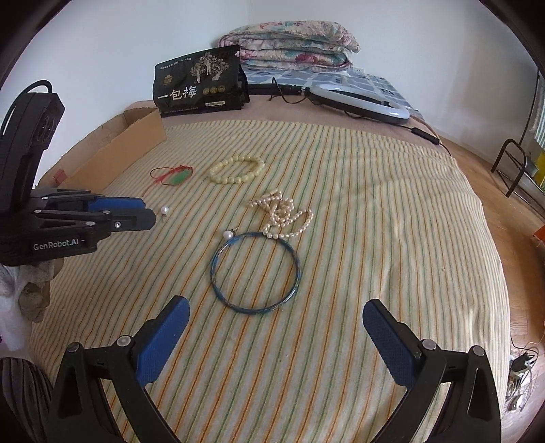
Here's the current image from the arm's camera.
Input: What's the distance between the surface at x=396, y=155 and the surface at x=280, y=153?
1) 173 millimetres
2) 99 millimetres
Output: 1)
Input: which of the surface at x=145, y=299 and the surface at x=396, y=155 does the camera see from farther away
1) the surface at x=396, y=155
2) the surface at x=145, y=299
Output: 1)
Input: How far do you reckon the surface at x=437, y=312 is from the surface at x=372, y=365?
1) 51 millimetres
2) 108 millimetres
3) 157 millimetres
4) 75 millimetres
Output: 4)
